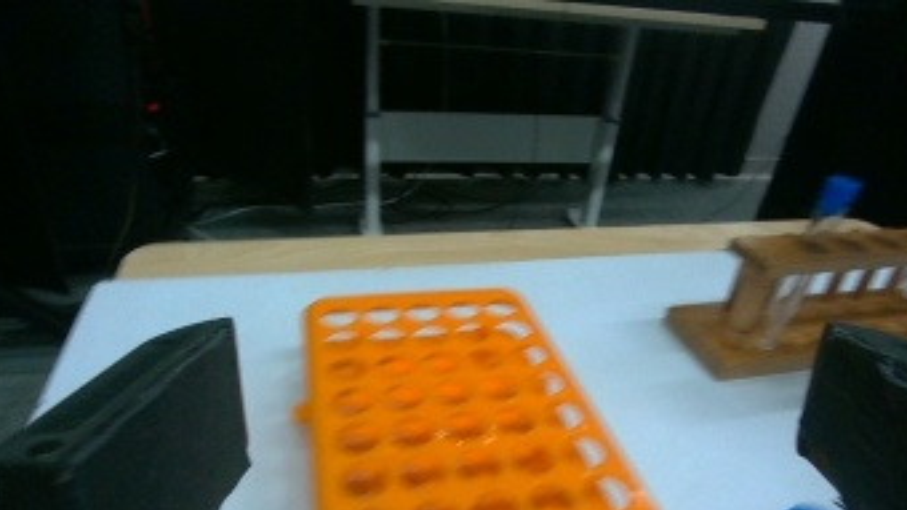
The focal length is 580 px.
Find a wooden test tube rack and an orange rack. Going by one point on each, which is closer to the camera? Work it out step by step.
Wooden test tube rack: at (865, 257), depth ≈ 34.7 cm
Orange rack: at (476, 481), depth ≈ 22.2 cm
Comparison: 22.2 < 34.7
Closer to the camera: orange rack
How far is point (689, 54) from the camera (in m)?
2.27
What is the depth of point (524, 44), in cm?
199.5
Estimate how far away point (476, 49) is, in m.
1.95
